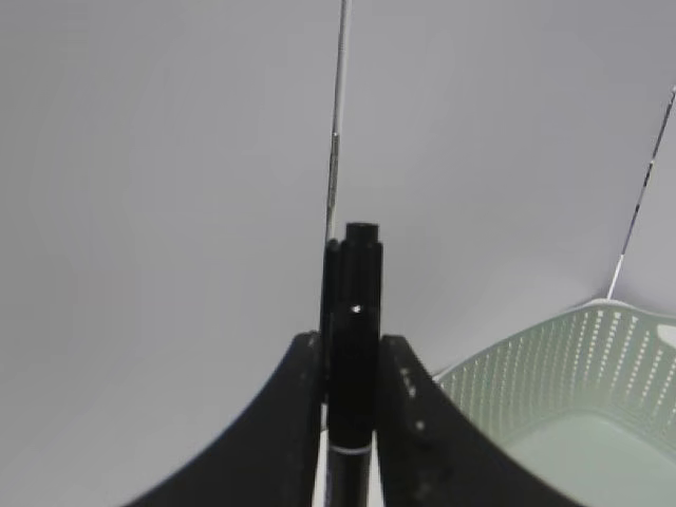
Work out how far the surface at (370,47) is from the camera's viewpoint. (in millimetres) 284
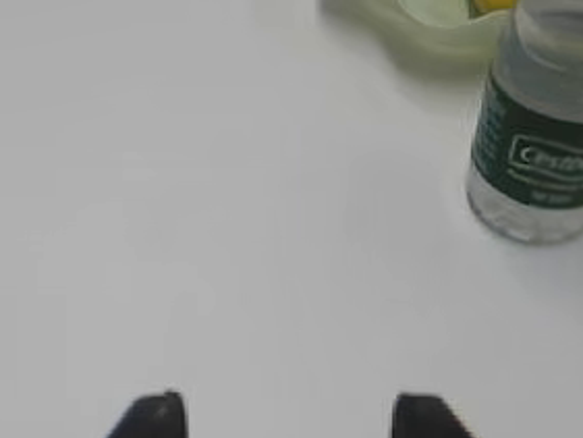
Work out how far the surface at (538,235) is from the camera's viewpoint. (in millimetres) 450
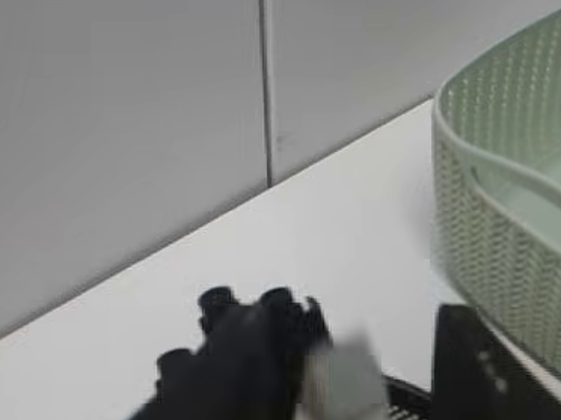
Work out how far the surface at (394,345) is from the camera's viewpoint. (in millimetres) 301
